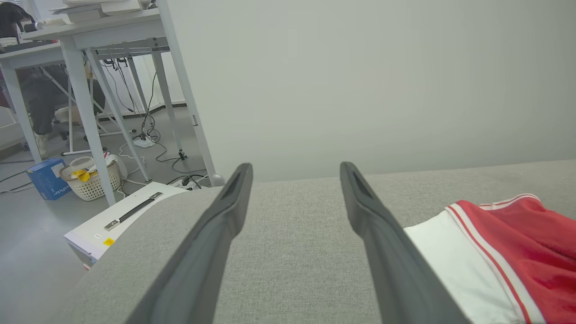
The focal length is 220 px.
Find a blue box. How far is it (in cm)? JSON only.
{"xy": [52, 187], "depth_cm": 105.9}
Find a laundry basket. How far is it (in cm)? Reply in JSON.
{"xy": [88, 190], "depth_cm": 99.7}
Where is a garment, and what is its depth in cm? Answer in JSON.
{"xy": [497, 246], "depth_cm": 22.8}
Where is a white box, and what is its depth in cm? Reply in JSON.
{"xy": [87, 237], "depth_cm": 58.5}
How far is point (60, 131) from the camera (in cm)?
166.4
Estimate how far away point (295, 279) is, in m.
0.236
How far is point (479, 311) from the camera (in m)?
0.185
